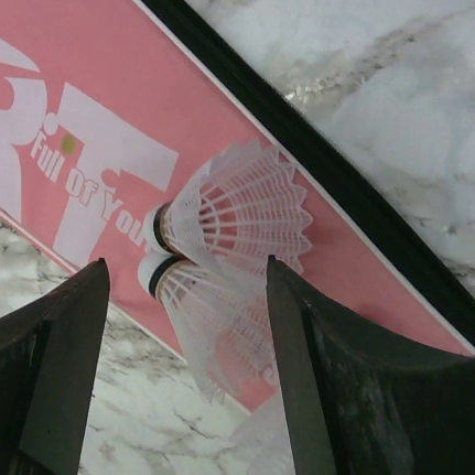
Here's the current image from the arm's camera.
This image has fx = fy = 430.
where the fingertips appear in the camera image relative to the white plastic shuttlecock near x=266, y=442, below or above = Above.
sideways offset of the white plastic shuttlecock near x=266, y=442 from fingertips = Right 4.1cm.
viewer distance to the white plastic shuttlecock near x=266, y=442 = 24.8cm.
